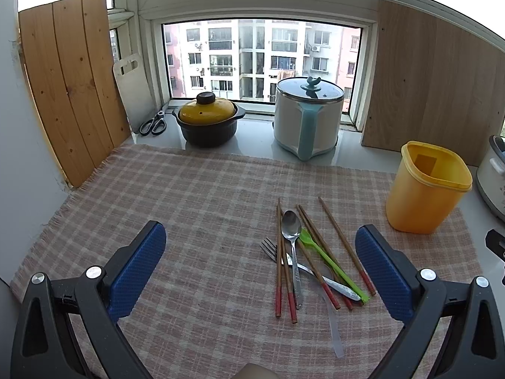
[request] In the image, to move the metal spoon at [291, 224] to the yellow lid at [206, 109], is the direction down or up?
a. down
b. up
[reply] b.
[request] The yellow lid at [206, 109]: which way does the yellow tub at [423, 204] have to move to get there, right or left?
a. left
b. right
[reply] a.
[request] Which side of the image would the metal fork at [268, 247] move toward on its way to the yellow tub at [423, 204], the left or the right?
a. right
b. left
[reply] a.
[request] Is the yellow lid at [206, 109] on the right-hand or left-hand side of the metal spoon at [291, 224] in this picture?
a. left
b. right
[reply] a.
